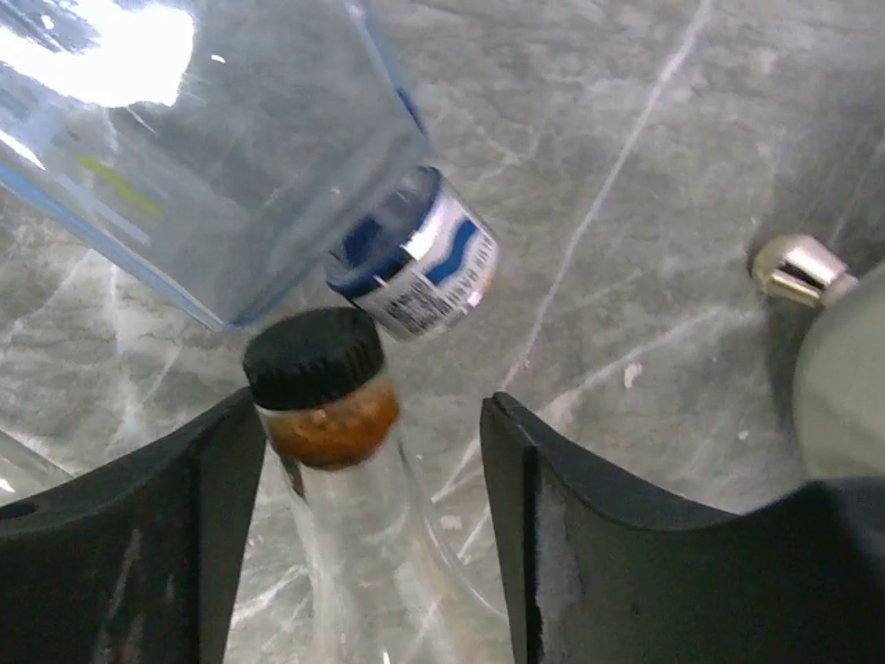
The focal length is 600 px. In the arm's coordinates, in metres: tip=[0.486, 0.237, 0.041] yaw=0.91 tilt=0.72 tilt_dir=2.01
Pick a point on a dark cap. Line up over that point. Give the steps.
Dark cap: at (314, 356)
Going straight down, the gripper lands at: (373, 404)
Offset right in the picture ≈ -0.020 m
Offset up in the picture ≈ 0.020 m
Picture right, in the arm's axes = (cos(yaw), sin(yaw)) = (cos(0.91), sin(0.91)) = (0.614, 0.790)
Picture up, in the arm's axes = (-sin(yaw), cos(yaw)) = (-0.790, 0.614)
Move = offset right × picture right + offset up × picture up = -0.020 × (0.614, 0.790) + 0.020 × (-0.790, 0.614) = (-0.028, -0.004) m
Target = tip + move = (0.486, 0.237) + (-0.028, -0.004) = (0.458, 0.233) m
Length of the move = √((-0.028)² + (-0.004)²) = 0.028 m
Lined up before moving (within 0.02 m)? 0.028 ≥ 0.02, so no
